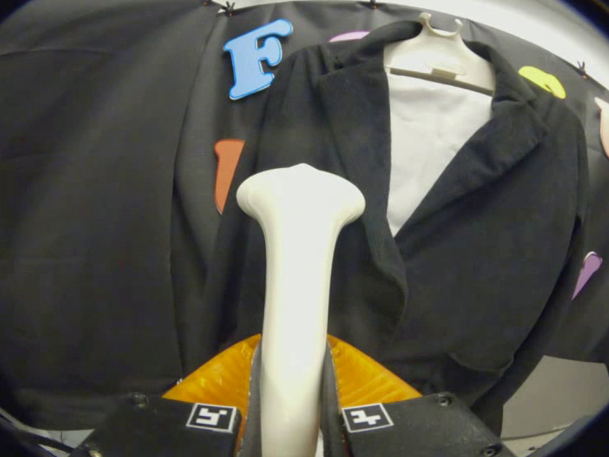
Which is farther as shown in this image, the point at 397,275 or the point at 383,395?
the point at 397,275

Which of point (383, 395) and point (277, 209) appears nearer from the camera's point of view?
point (383, 395)

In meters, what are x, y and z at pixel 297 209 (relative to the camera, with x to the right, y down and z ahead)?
(-0.004, -0.012, 0.144)

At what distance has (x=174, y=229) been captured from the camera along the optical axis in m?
0.845

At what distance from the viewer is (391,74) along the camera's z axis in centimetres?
23.3

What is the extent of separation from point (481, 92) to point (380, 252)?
0.753 ft

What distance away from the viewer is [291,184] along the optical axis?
151 mm

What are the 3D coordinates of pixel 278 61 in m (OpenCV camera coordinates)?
(-0.079, -0.617, 0.680)

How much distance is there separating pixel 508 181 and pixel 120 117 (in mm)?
873

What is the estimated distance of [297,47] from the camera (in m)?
0.664

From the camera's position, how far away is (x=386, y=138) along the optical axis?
0.227 m

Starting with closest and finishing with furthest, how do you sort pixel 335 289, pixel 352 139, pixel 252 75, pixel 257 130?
pixel 352 139
pixel 335 289
pixel 257 130
pixel 252 75

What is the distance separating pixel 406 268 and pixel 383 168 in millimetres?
106

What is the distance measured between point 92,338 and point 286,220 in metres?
1.048

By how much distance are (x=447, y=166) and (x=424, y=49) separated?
18.2 centimetres

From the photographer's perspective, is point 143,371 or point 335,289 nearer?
point 335,289

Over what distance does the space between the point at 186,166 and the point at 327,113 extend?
2.213ft

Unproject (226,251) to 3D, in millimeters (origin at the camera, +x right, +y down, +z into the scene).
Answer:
(-98, 33, 321)

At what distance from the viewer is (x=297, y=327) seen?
0.115 metres

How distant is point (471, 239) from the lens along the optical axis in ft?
0.674

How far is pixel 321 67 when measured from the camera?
240 millimetres

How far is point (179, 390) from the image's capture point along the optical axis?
0.074m

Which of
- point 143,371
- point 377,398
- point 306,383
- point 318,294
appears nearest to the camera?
point 377,398
